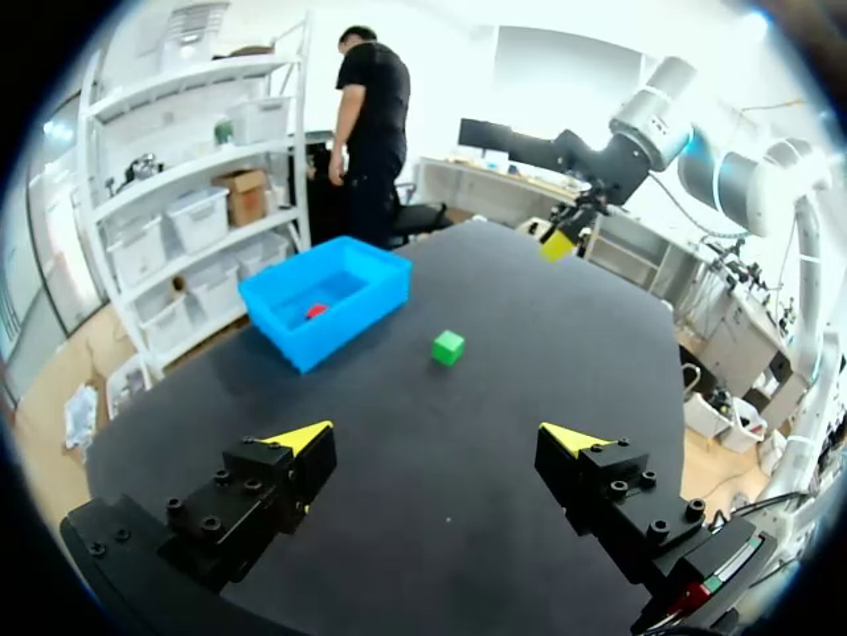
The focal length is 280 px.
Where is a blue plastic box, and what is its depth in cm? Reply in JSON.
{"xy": [346, 274], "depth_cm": 51.0}
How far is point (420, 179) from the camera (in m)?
2.510
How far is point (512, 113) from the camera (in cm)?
233.1
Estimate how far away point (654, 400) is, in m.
0.346
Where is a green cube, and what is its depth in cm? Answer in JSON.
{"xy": [447, 347], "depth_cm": 35.6}
